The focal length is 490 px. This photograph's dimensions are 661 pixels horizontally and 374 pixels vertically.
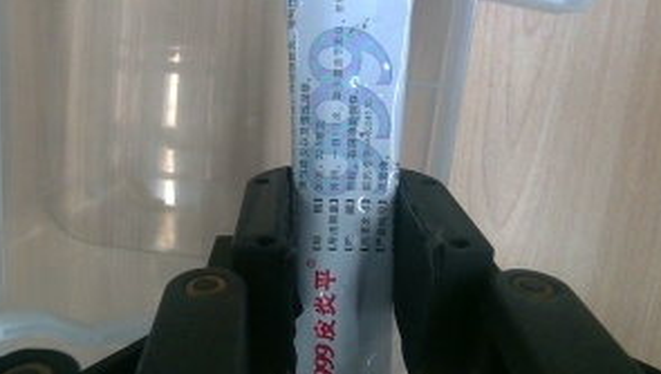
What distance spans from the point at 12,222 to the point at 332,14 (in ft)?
0.79

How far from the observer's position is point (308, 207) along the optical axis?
0.315 ft

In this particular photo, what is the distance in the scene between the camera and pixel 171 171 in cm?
24.1

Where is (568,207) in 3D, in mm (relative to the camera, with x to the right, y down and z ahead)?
(110, 10, 235)

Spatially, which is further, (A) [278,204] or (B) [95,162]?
(B) [95,162]

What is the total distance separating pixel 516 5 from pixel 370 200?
6.47 inches

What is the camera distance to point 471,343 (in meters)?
0.08

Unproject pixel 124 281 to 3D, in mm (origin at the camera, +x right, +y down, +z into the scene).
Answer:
(-111, 51, 253)

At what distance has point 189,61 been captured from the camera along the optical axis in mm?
230

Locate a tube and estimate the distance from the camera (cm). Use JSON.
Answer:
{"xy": [348, 151], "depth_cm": 9.3}

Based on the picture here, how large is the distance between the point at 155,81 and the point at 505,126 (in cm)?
16.7

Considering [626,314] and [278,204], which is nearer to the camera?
[278,204]

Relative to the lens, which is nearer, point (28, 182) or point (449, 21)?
point (449, 21)

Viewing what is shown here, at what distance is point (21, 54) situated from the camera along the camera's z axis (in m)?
0.23

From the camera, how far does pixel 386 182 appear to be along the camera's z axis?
0.314 ft

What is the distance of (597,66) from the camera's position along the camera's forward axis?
223 millimetres

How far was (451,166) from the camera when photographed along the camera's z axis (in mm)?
234

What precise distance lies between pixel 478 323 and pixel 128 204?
0.687 ft
